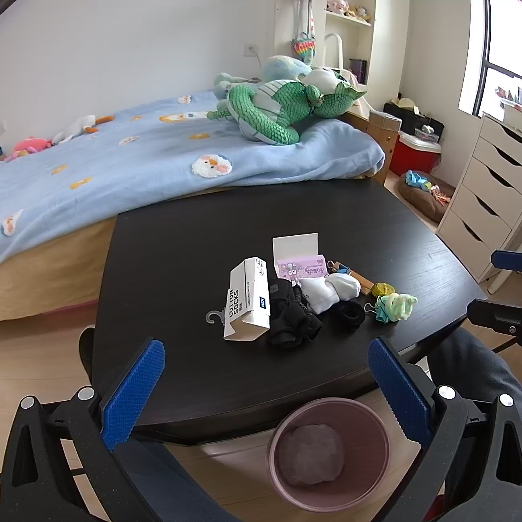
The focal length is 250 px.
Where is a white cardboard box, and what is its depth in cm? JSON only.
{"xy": [247, 299], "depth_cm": 22.8}
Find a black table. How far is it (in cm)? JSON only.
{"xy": [183, 249], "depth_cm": 35.4}
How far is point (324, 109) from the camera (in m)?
0.550
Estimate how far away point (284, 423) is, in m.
0.341
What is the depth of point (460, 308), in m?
0.287
